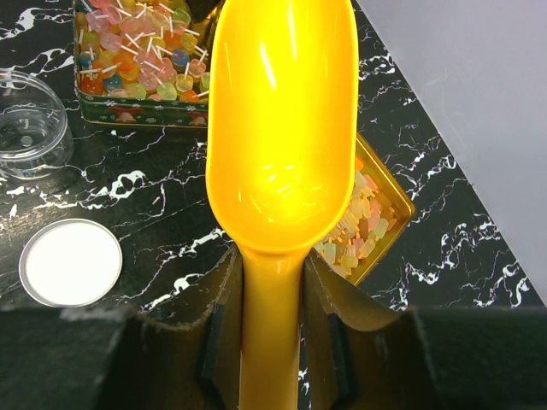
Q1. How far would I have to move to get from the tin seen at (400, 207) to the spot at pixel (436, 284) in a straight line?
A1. 14.1 cm.

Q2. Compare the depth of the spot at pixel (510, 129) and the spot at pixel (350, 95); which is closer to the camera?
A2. The spot at pixel (350, 95).

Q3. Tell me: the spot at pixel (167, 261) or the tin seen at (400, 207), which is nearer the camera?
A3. The spot at pixel (167, 261).

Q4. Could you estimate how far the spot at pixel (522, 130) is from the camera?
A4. 51.1 cm.

